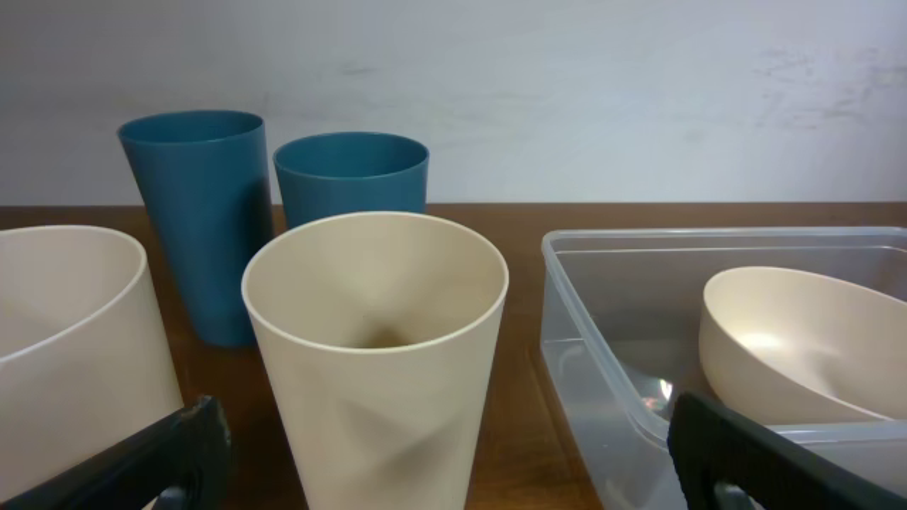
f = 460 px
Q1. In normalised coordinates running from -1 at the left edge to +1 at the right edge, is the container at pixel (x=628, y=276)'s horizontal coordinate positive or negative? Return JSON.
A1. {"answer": "positive"}

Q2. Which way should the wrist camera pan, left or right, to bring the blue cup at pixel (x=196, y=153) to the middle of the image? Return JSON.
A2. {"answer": "left"}

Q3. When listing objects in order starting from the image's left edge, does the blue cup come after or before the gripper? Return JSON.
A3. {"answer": "before"}

